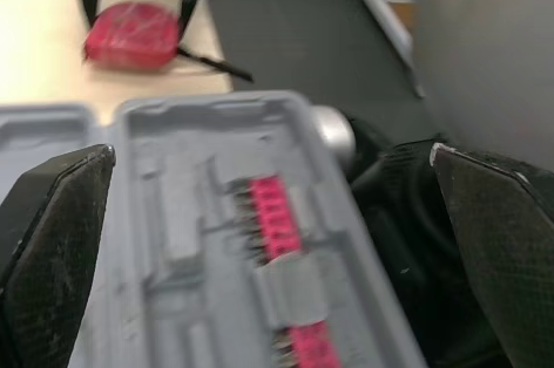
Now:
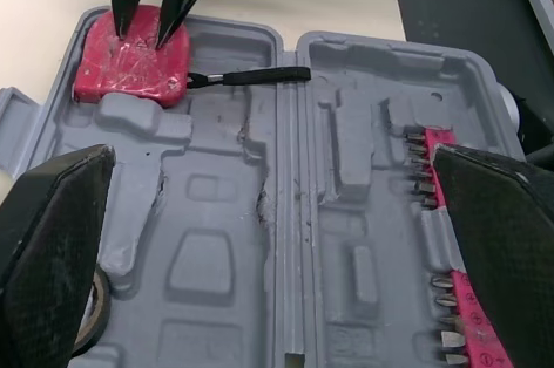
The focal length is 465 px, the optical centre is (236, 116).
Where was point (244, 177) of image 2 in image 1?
hidden
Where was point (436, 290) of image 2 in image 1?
[277, 352]
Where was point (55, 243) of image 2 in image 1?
on the gripper
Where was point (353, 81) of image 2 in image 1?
[180, 142]
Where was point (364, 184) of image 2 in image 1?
[191, 255]
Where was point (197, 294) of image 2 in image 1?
out of view
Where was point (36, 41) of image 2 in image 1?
out of view
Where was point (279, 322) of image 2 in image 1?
out of view
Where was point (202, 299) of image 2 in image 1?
out of view
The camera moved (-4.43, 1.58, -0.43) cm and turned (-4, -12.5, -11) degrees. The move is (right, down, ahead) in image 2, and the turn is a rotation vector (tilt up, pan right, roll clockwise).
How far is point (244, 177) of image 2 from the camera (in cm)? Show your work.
In image 1: hidden, so can't triangulate
Depth by eye ≈ 22.9 cm
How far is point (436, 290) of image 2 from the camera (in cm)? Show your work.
In image 1: (277, 352)
Lens distortion: small
Without the rotation = (277, 352) rotated by (4, 12.5, 11) degrees = (335, 333)
Disparity in x = 335 - 436 = -101 px
Pixels from centre = 335 - 236 = 99 px
Depth = (focal length · move right - pixels from centre · move ahead) / disparity = (465 · (-4.43) - 99 · (-0.43)) / (-101) = (-2059.95 - (-42.57)) / (-101) = -2017.38 / (-101) = 20.0 cm
